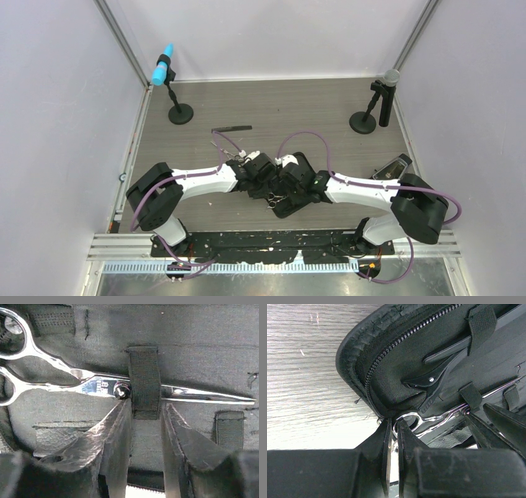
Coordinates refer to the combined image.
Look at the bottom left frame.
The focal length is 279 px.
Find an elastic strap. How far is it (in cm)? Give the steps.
Position in the image: (144, 381)
Edge pixels: (142, 345), (147, 419)
Size in the image = √((147 - 142)² + (419 - 345)²) = 74 px
Physical size ≈ 4.2 cm
Depth = focal length × physical size / size in the image = 279 × 4.2 / 74 = 15.8 cm
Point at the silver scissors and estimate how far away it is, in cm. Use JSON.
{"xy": [96, 386], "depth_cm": 15.0}
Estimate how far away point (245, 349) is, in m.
0.146
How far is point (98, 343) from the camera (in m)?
0.146
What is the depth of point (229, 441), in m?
0.164
